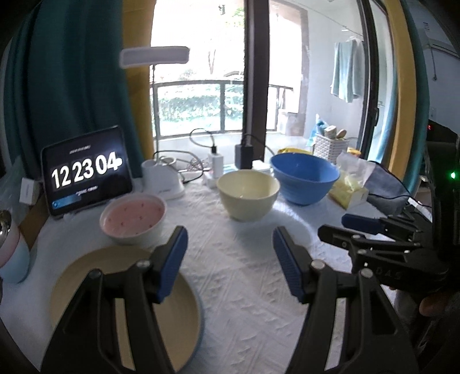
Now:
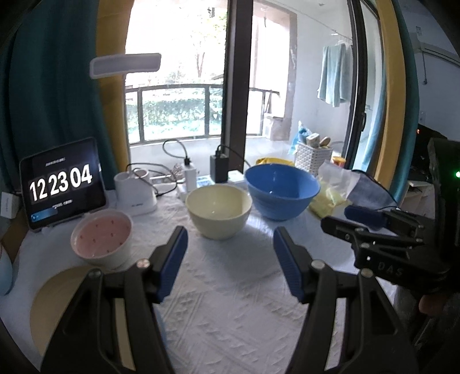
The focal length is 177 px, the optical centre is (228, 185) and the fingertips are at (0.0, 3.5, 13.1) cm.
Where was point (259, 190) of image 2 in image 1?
[285, 174]
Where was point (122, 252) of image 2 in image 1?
[154, 234]
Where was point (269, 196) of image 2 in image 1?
[295, 179]
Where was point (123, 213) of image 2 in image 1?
[154, 195]
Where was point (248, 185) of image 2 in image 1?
[274, 170]
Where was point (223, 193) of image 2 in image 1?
[251, 177]
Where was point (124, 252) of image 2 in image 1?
[155, 233]
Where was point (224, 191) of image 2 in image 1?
[252, 176]
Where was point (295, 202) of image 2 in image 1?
[318, 186]
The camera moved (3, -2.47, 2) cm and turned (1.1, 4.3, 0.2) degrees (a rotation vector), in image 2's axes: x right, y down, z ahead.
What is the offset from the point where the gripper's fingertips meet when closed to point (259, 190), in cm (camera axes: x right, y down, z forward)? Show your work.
Match in image 1: (285, 174)
Lens distortion: too large to triangulate
Depth ~ 31.2 cm
Right of the camera = (x - centre x) * depth / focal length = (259 - 228) * 31.2 / 177 = 5.5 cm
Down from the camera = (y - centre y) * depth / focal length = (190 - 185) * 31.2 / 177 = 0.9 cm
From the fingertips = (right, down, depth) - fingertips = (5.5, 0.9, 31.2) - (0.0, 3.5, 13.1) = (5.5, -2.6, 18.1) cm
Between the fingers? no
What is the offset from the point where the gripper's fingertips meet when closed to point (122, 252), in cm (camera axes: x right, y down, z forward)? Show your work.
Match in image 1: (154, 234)
Lens distortion: too large to triangulate
Depth ~ 21.4 cm
Right of the camera ~ -15.7 cm
Down from the camera ~ 10.0 cm
From the fingertips = (right, down, depth) - fingertips = (-15.7, 10.0, 21.4) - (0.0, 3.5, 13.1) = (-15.7, 6.5, 8.3) cm
Between the fingers? no
